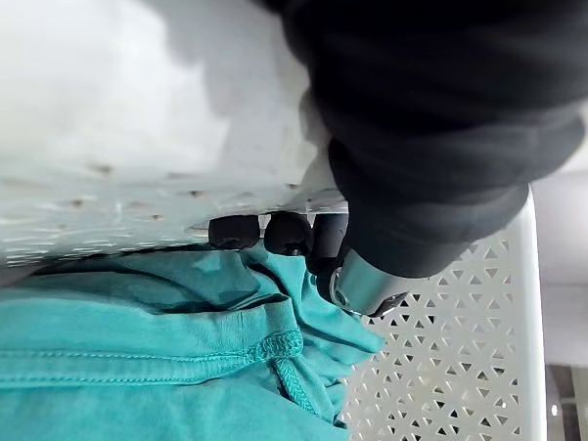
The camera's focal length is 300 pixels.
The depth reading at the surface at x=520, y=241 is 15.2 centimetres.
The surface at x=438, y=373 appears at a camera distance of 18.6 centimetres.
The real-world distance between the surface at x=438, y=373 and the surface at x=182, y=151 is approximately 20.9 centimetres.
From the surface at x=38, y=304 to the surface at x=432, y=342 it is 20.7 centimetres.
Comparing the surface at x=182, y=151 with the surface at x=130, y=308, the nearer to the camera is the surface at x=182, y=151.
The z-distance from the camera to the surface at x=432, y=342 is 18.8 centimetres.
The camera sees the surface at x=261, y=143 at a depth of 5.5 centimetres.
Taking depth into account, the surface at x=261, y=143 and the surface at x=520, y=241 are 16.1 centimetres apart.
